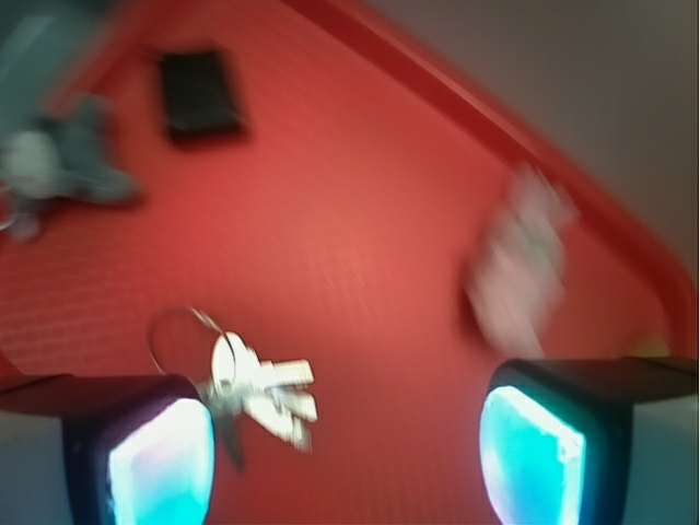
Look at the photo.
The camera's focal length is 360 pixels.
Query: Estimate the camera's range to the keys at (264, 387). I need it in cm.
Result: About 19.7 cm from the camera.
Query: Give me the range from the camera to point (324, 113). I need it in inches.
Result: Maybe 8.4 in.
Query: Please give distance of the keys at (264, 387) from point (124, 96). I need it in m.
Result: Best guess: 0.183 m.
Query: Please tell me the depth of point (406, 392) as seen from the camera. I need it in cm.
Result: The camera is 20.7 cm from point (406, 392).
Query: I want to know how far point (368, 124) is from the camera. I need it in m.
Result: Close to 0.215 m.
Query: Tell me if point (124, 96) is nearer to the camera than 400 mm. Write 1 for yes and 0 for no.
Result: 1
